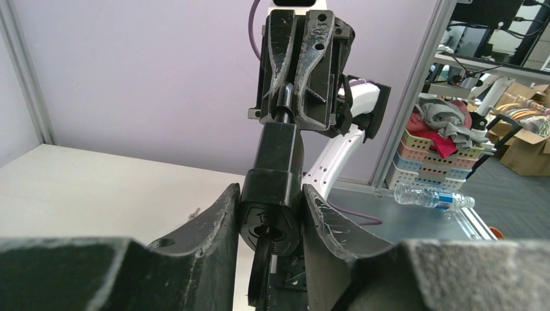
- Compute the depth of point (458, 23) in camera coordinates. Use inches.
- 29.6 in
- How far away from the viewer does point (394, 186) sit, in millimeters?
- 838 mm
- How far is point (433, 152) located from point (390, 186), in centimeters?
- 15.8 cm
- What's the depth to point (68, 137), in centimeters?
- 85.7 cm
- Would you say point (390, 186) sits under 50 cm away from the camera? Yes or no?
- No
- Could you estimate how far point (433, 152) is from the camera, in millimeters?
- 763 mm
